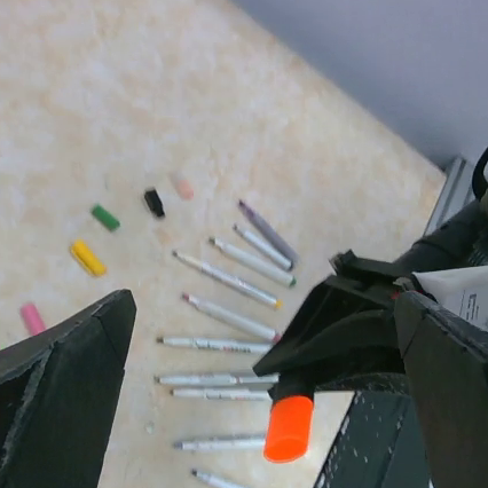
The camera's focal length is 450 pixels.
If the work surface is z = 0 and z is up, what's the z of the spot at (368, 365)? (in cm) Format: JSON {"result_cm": 21.4}
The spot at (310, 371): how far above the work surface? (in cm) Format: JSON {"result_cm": 18.4}
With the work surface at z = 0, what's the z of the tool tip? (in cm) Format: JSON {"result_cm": 30.8}
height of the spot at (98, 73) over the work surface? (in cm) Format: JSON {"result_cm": 0.0}
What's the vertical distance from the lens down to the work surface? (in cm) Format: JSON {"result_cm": 43.6}
